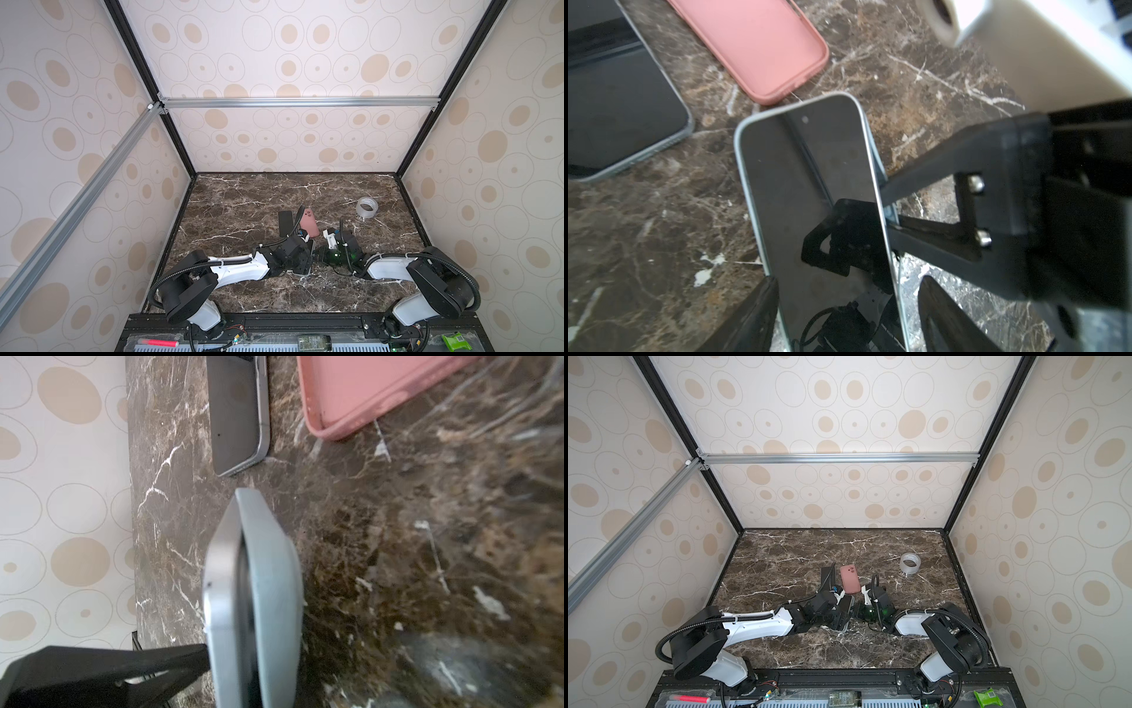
**What's the z-distance of the blue-grey phone case at pixel x=274, y=615 from the camera? Don't use digits.**
Fifty-eight millimetres

**please estimate depth for the spot at x=520, y=706
Don't use digits.**
Sixty-six millimetres

**Distance of the spot at x=320, y=472 from the lens? Don't use digits.**
One hundred twenty-three millimetres

**Depth estimate for the spot at x=127, y=538, please. Don't use digits.**
Six hundred eighteen millimetres

**What is the depth value of the spot at x=190, y=503? Don't use digits.**
Two hundred sixty-five millimetres

**What is the true 3D distance from the spot at x=88, y=382 to the blue-grey phone case at pixel x=274, y=615? Don't use digits.**
Seven hundred forty-three millimetres

**At what distance from the camera does the spot at x=345, y=678 appear? Don't use digits.**
One hundred twelve millimetres

**Need to know the nearer one: the spot at x=159, y=431 or the spot at x=88, y=382.**
The spot at x=159, y=431

